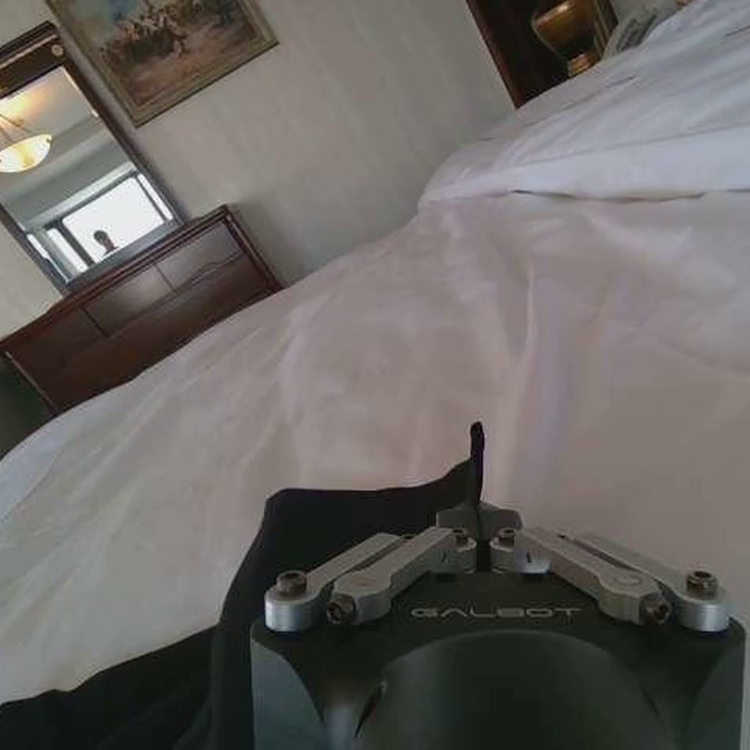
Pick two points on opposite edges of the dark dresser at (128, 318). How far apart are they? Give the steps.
Actual size ≈ 113.7 cm
Endpoints: (27, 380), (252, 245)
Size in the image = √((252 - 27)² + (380 - 245)²) = 262 px
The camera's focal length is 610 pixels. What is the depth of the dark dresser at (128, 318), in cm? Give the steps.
Depth = focal length × actual size / size in the image = 610 × 113.7 / 262 = 264.7 cm
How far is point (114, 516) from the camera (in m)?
0.55
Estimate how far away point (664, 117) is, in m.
0.53
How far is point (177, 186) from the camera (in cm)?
301.5
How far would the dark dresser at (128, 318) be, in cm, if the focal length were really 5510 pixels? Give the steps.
Depth = focal length × actual size / size in the image = 5510 × 113.7 / 262 = 2391.2 cm
